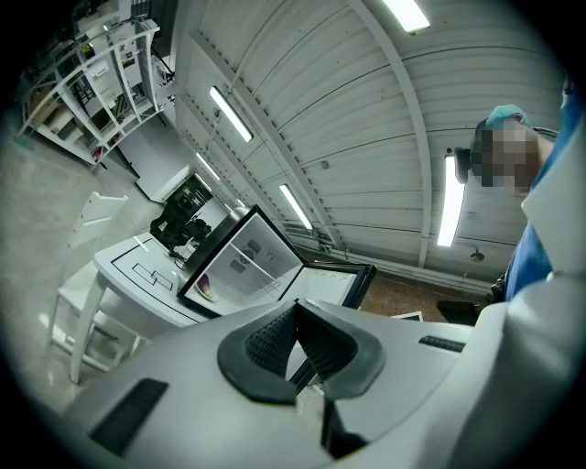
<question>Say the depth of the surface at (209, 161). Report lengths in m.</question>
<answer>approximately 3.959 m</answer>
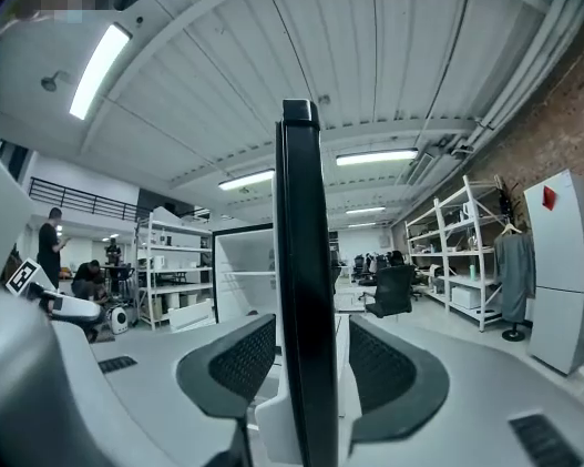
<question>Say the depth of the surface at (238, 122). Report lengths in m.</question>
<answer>approximately 1.941 m</answer>
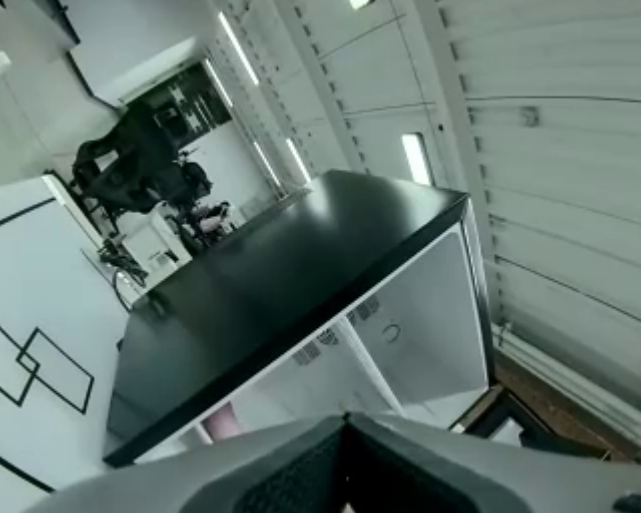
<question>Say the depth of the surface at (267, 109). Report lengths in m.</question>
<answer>approximately 4.326 m</answer>
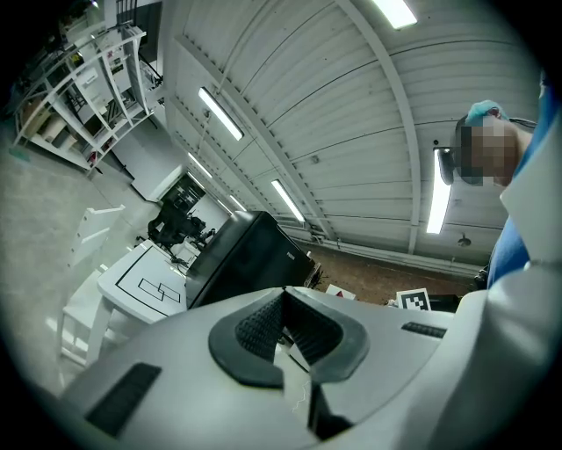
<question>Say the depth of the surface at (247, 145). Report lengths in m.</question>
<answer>approximately 2.603 m</answer>
